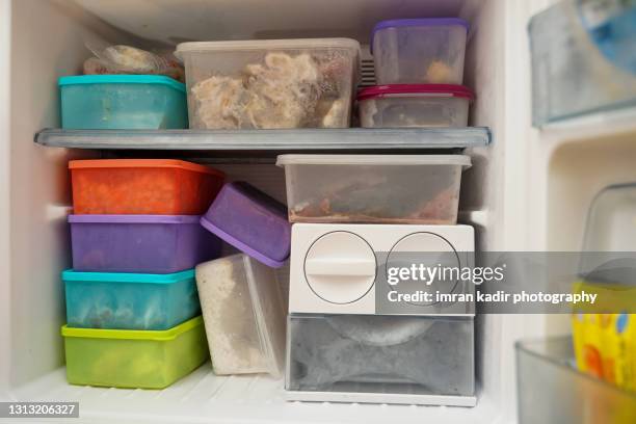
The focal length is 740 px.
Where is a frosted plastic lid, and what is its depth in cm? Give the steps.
Position in the image: (374, 159)
Opposite edges: (276, 159), (470, 159)
Size in pixels = 470 - 276 = 194 px
Actual size ≈ 21.5 cm
Distance = focal length * actual size / size in pixels = 740 * 21.5 / 194 = 82.0 cm
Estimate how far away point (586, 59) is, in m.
0.585
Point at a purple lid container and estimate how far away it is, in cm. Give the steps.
Position in the image: (139, 243)
Opposite edges: (71, 241), (220, 244)
Size in pixels = sqrt((220 - 71)^2 + (244 - 241)^2) = 149 px
Actual size ≈ 17.5 cm
Distance = focal length * actual size / size in pixels = 740 * 17.5 / 149 = 86.9 cm
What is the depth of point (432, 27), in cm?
84.3
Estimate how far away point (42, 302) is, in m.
0.856
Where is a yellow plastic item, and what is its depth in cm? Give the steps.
Position in the image: (134, 355)
Opposite edges: (67, 360), (207, 350)
Size in pixels = sqrt((207 - 67)^2 + (360 - 350)^2) = 140 px
Actual size ≈ 16.3 cm
Distance = focal length * actual size / size in pixels = 740 * 16.3 / 140 = 86.2 cm
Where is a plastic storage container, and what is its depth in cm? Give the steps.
Position in the image: (372, 188)
Opposite edges: (287, 188), (457, 188)
Size in pixels = 457 - 287 = 170 px
Actual size ≈ 19.2 cm
Distance = focal length * actual size / size in pixels = 740 * 19.2 / 170 = 83.6 cm
